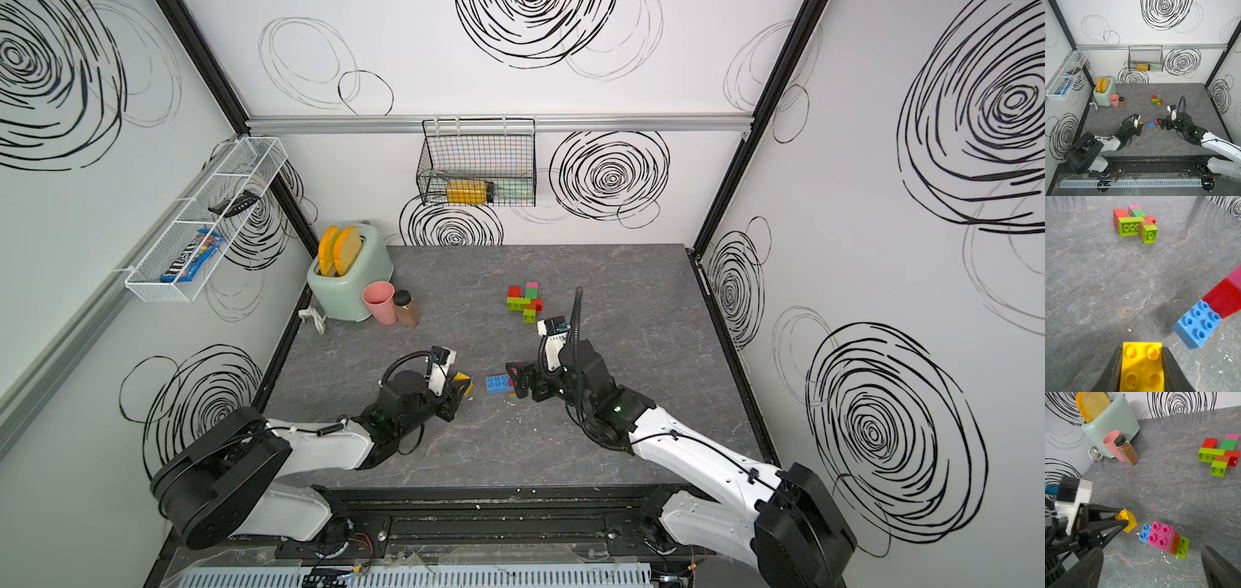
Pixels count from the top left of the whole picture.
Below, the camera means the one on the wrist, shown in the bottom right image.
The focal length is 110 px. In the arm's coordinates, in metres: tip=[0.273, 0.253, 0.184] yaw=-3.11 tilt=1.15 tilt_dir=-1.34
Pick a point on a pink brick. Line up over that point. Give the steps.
Pink brick: pixel (1160, 536)
Going straight down, the gripper lands at: (1186, 566)
Gap right in the image ~ -0.011 m
Gap up in the image ~ 0.027 m
Image right, in the arm's axes = (cos(yaw), sin(yaw)) = (cos(-3.11), sin(-3.11)) = (-1.000, -0.032)
Image up, in the arm's axes = (-sin(yaw), cos(yaw)) = (0.032, -1.000)
Move = gap right * image right + gap up * image up = -0.011 * (-1.000, -0.032) + 0.027 * (0.032, -1.000) = (0.012, -0.027) m
Goal = tip + move = (0.273, 0.253) + (0.012, -0.027) = (0.285, 0.226) m
Length of the move = sqrt(0.012**2 + (-0.027)**2) = 0.030 m
Lined up before the move (within 0.02 m)? 0.030 >= 0.02, so no
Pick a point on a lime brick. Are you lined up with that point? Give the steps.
Lime brick: pixel (1182, 546)
Going straight down, the gripper lands at: (1186, 566)
Gap right in the image ~ 0.008 m (as if seen from straight overhead; perspective puts the point's pixel left of the landing spot)
Gap up in the image ~ 0.024 m
Image right, in the arm's axes = (cos(yaw), sin(yaw)) = (cos(-3.11), sin(-3.11)) = (-1.000, -0.032)
Image up, in the arm's axes = (-sin(yaw), cos(yaw)) = (0.032, -1.000)
Move = gap right * image right + gap up * image up = 0.008 * (-1.000, -0.032) + 0.024 * (0.032, -1.000) = (-0.007, -0.024) m
Goal = tip + move = (0.273, 0.253) + (-0.007, -0.024) = (0.266, 0.229) m
Length of the move = sqrt((-0.007)**2 + (-0.024)**2) = 0.025 m
Lined up (within 0.02 m)? 0.025 >= 0.02, so no
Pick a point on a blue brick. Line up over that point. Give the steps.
Blue brick: pixel (1145, 533)
Going straight down, the gripper lands at: (1186, 566)
Gap right in the image ~ -0.064 m
Gap up in the image ~ 0.053 m
Image right, in the arm's axes = (cos(yaw), sin(yaw)) = (cos(-3.11), sin(-3.11)) = (-1.000, -0.032)
Image up, in the arm's axes = (-sin(yaw), cos(yaw)) = (0.032, -1.000)
Move = gap right * image right + gap up * image up = -0.064 * (-1.000, -0.032) + 0.053 * (0.032, -1.000) = (0.066, -0.051) m
Goal = tip + move = (0.273, 0.253) + (0.066, -0.051) = (0.339, 0.202) m
Length of the move = sqrt(0.066**2 + (-0.051)**2) = 0.083 m
Lined up before the move (within 0.02 m)? 0.083 >= 0.02, so no
